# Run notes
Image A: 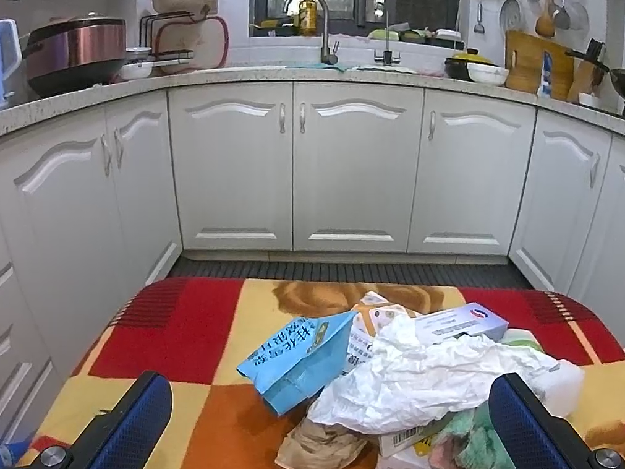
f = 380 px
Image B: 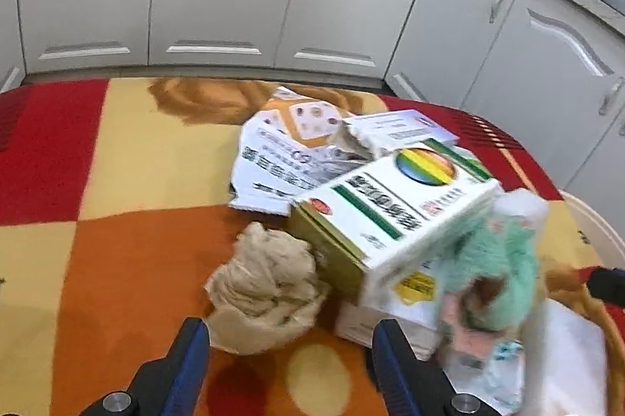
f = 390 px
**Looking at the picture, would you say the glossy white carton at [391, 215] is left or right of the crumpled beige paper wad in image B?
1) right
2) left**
1

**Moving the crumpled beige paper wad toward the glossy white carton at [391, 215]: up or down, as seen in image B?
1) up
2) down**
1

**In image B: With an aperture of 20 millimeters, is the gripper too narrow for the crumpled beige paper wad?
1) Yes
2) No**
1

